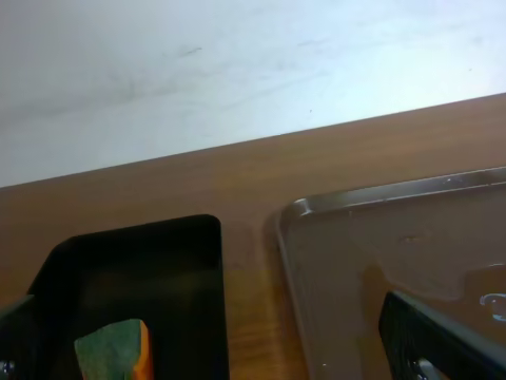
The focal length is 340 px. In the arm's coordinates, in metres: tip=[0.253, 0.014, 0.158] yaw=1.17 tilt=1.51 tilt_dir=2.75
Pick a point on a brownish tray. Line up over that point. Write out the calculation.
Brownish tray: at (441, 238)
Going straight down, the gripper lands: below the picture
Offset right in the picture: about 0.193 m
Offset up in the picture: about 0.197 m
Picture right, in the arm's axes = (cos(yaw), sin(yaw)) = (cos(1.17), sin(1.17)) = (0.390, 0.921)
Picture up, in the arm's axes = (-sin(yaw), cos(yaw)) = (-0.921, 0.390)
Move = offset right * picture right + offset up * picture up = 0.193 * (0.390, 0.921) + 0.197 * (-0.921, 0.390) = (-0.106, 0.255) m
Target = tip + move = (0.253, 0.014) + (-0.106, 0.255) = (0.147, 0.269) m
Length of the move = sqrt((-0.106)^2 + 0.255^2) = 0.276 m
Already lined up (within 0.02 m)? 0.276 >= 0.02, so no
